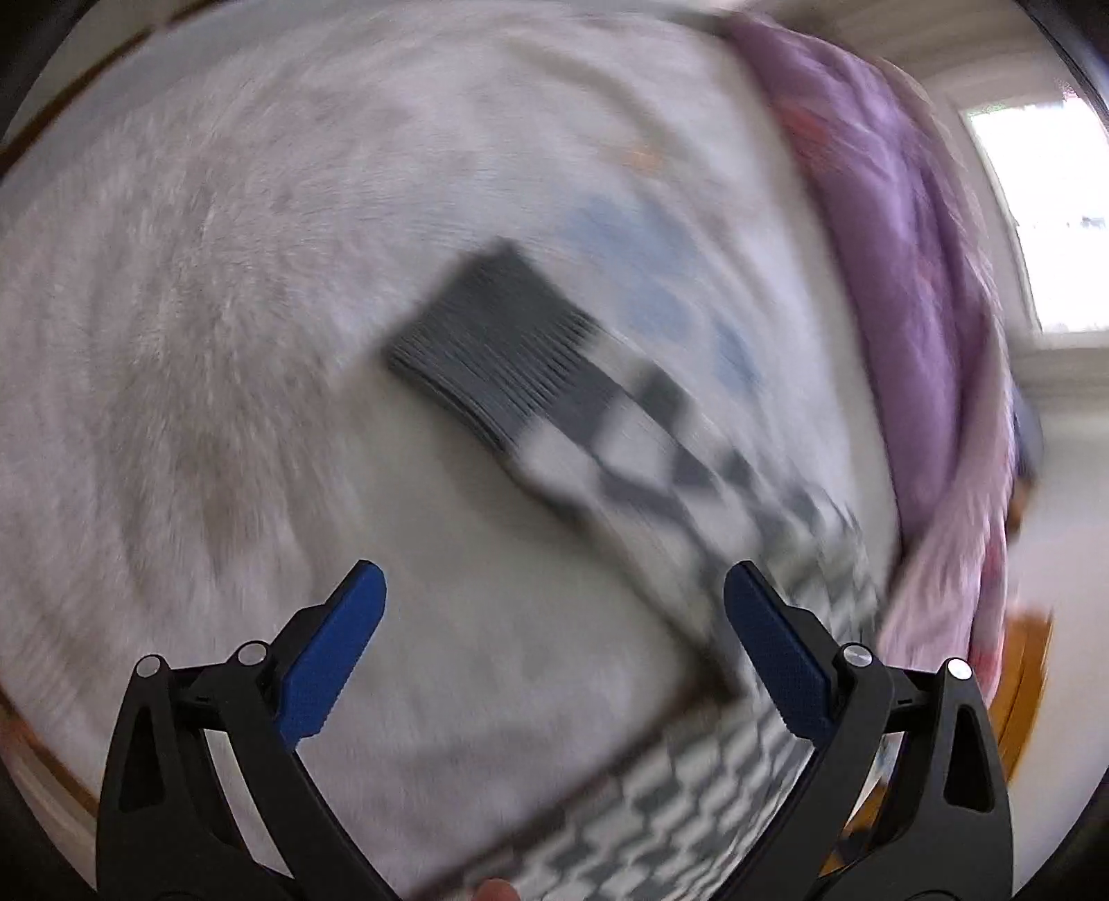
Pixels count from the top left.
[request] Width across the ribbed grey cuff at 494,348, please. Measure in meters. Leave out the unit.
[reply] 0.072
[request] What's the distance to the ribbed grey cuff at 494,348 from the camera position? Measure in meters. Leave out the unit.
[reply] 0.181
